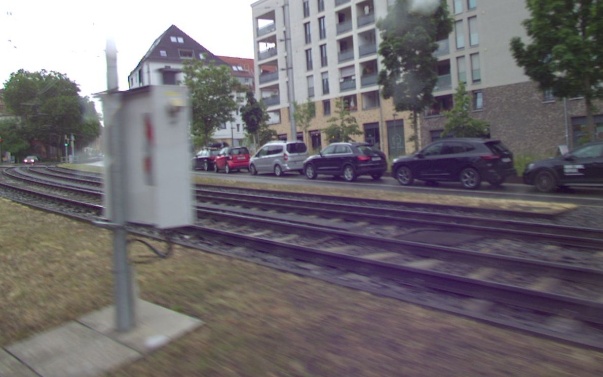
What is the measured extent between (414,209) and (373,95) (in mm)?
37645

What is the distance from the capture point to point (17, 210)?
37.2 ft

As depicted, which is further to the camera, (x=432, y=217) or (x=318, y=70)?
(x=318, y=70)

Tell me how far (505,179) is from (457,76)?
26.4 m

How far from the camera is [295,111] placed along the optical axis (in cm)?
2926

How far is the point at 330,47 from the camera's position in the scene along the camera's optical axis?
51601mm

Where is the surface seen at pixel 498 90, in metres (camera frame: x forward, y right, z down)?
(38.10, 15.08, -7.26)

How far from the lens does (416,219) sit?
10289 mm

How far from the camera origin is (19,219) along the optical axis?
953 centimetres

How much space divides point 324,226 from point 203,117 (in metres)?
31.3

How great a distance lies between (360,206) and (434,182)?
6.22 meters

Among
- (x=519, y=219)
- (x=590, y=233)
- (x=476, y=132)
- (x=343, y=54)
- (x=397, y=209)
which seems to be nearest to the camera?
(x=590, y=233)

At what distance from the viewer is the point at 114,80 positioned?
3533 mm

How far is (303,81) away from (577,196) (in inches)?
1687

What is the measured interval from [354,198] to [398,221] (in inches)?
160

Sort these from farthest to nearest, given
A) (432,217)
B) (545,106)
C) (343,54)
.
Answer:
(343,54), (545,106), (432,217)

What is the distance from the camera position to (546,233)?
8.48m

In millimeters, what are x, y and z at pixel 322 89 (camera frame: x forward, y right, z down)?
(53302, 2205, -10297)

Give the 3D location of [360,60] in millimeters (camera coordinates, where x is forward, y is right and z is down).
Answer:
(48960, 5834, -12252)

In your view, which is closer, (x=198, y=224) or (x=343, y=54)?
(x=198, y=224)

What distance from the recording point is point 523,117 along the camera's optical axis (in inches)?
1450

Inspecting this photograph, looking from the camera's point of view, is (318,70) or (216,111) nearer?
(216,111)

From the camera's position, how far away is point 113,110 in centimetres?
357
